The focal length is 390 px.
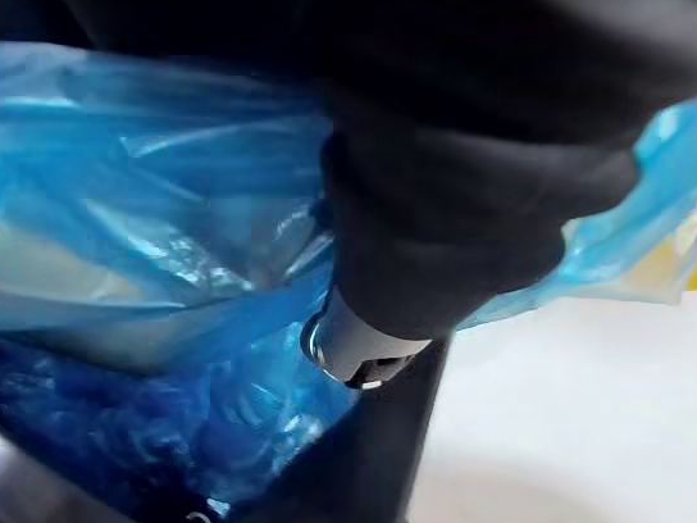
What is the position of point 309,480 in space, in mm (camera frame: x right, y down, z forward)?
(-11, 59, 102)

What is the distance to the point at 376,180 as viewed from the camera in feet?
0.22

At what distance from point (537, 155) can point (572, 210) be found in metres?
0.01

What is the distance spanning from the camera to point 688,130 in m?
0.13

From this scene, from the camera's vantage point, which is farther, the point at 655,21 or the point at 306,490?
the point at 306,490

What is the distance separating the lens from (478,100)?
0.244 ft

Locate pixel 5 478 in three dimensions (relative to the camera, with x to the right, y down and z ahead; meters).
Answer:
(-0.143, 0.090, 0.154)

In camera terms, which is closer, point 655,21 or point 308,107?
point 655,21

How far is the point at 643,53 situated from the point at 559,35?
0.01 meters

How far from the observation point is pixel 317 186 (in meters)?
0.09

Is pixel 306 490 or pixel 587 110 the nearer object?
pixel 587 110

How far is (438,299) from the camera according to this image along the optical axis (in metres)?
0.07

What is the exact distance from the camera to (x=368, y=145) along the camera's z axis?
2.70 inches

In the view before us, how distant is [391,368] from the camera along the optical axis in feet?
0.28

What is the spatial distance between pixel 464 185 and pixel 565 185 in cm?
1.5

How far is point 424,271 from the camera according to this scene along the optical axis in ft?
0.22

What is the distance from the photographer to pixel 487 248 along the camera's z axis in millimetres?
67

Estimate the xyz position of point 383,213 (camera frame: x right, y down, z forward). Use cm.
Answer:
(0.6, -0.8, 6.6)

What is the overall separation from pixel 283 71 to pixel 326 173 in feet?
0.11
